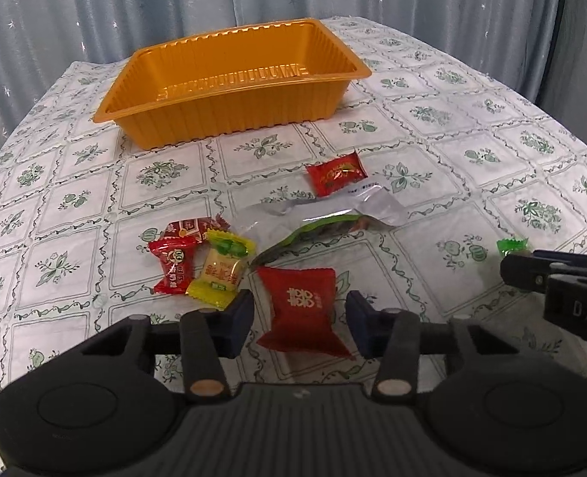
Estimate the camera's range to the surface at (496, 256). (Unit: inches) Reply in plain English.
The depth of the surface at (496, 256) is 7.7 in.

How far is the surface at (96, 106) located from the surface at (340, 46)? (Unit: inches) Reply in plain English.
The 3D distance between the surface at (96, 106) and the surface at (340, 46) comes to 15.1 in.

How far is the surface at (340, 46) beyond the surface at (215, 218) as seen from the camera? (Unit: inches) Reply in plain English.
Depth-wise, the surface at (340, 46) exceeds the surface at (215, 218) by 3.5 in.

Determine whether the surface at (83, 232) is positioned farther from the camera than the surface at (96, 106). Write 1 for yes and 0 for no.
0

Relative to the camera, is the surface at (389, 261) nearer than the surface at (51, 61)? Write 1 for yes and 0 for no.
1

